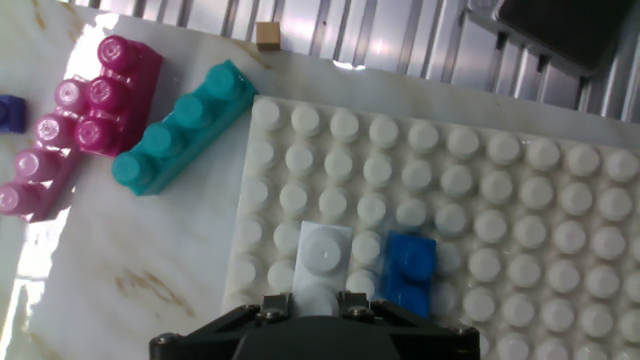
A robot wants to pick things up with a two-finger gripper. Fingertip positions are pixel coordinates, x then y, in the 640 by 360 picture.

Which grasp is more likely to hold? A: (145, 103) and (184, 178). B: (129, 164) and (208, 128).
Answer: A

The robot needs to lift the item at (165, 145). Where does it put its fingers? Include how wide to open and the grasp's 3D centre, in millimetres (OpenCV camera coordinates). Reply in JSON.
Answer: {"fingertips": [[126, 128], [204, 153]], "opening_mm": 63, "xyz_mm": [-123, -27, 353]}

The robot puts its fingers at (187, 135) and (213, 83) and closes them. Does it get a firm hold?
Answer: No

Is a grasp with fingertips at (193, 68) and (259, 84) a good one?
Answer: Yes

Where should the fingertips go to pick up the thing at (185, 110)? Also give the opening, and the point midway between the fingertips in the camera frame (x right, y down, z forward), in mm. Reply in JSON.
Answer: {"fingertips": [[176, 67], [243, 129]], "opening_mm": 70, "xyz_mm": [-88, -60, 353]}

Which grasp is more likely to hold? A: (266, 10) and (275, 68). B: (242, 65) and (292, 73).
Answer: A

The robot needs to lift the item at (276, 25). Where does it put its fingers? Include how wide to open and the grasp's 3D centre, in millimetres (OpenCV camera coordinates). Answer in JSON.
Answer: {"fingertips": [[246, 39], [293, 39]], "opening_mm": 41, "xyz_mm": [-46, -120, 397]}

